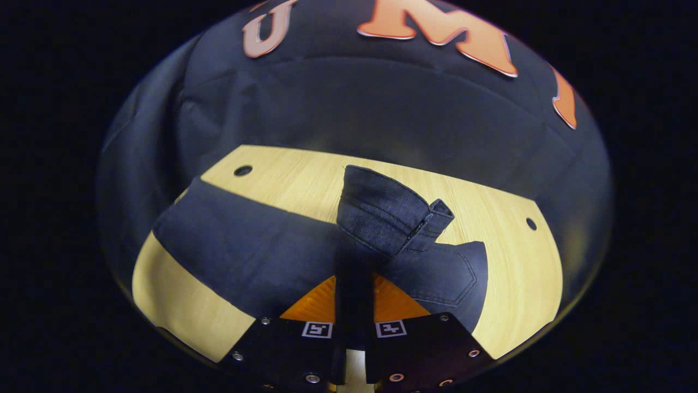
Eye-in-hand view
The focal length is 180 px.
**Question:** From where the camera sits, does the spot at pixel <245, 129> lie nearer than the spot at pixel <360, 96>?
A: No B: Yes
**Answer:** A

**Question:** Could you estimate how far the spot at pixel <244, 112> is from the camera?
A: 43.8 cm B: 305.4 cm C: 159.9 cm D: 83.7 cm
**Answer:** A

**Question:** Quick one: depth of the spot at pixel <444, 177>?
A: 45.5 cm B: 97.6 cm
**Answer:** A

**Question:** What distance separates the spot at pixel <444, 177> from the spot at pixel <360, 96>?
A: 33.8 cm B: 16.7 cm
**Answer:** A

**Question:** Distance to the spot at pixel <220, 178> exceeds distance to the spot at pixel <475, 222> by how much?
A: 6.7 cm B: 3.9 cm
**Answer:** A

